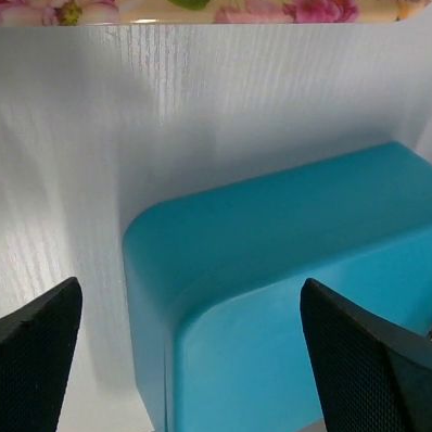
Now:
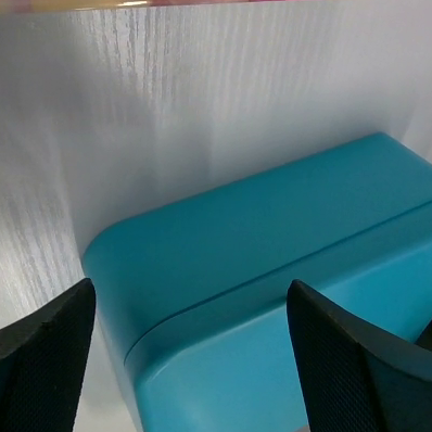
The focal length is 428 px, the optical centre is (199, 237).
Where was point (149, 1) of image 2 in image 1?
[211, 19]
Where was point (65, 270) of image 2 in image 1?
[107, 255]
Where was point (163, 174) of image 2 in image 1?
[201, 171]
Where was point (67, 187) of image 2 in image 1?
[119, 177]
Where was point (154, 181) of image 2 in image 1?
[193, 177]
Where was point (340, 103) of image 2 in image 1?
[359, 115]
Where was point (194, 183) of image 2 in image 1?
[227, 181]
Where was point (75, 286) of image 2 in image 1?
on the gripper
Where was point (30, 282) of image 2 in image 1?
[76, 264]
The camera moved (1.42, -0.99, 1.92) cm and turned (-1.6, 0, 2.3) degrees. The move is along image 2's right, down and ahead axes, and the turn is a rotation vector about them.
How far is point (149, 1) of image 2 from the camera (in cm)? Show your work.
In image 1: (211, 19)
Lens distortion: small
Without the rotation = (211, 19) rotated by (1.6, 0, -2.3) degrees = (202, 3)
Disparity in x = 202 - 149 = 53 px
Pixels from centre = 202 - 199 = 3 px
Depth = (focal length * move right - pixels from centre * move ahead) / disparity = (428 * 1.42 - 3 * 1.92) / 53 = (607.76 - 5.76) / 53 = 602 / 53 = 11.4 cm
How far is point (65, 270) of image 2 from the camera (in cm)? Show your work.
In image 1: (107, 255)
Lens distortion: small
Without the rotation = (107, 255) rotated by (1.6, 0, -2.3) degrees = (108, 247)
Disparity in x = 108 - 65 = 43 px
Pixels from centre = 108 - 199 = -91 px
Depth = (focal length * move right - pixels from centre * move ahead) / disparity = (428 * 1.42 - (-91) * 1.92) / 43 = (607.76 - (-174.72)) / 43 = 782.48 / 43 = 18.2 cm
